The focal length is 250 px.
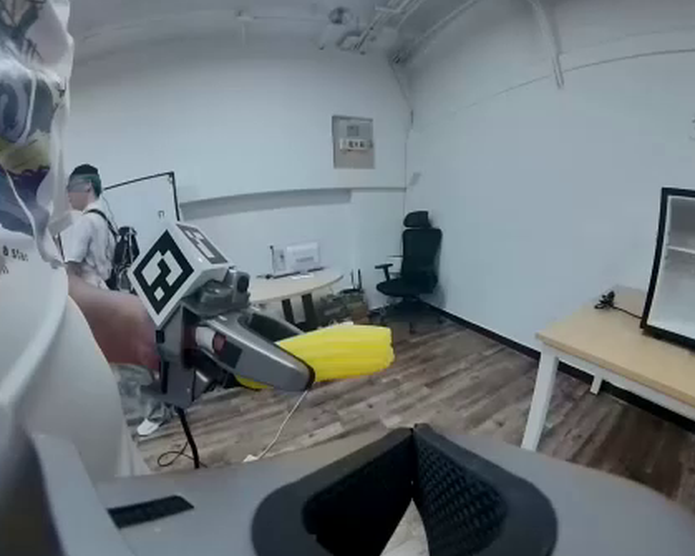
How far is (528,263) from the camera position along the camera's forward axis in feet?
5.08

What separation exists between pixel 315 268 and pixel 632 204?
7.171 ft

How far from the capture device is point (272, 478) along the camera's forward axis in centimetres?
6.2

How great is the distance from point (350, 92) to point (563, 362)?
10.510ft

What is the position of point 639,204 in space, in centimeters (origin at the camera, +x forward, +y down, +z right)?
(75.7, -45.9, 150.9)

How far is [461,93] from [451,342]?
2.29 meters

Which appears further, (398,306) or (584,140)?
(398,306)

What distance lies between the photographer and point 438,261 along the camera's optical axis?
100.78 inches

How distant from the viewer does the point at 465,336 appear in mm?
2151

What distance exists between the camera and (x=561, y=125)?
43.78 inches

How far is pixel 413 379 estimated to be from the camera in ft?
5.46

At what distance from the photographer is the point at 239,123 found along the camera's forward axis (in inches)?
85.18

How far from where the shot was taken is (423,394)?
4.879ft

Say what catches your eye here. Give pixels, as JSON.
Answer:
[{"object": "wooden table", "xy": [679, 375]}, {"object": "person", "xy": [90, 236]}]

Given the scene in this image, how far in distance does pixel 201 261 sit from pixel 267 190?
2.39m

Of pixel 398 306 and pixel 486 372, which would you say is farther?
pixel 398 306

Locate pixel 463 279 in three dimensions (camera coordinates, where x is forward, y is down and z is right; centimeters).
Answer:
(225.8, 0.3, 111.7)

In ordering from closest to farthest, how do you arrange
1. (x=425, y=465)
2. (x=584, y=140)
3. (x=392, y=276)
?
(x=425, y=465)
(x=584, y=140)
(x=392, y=276)
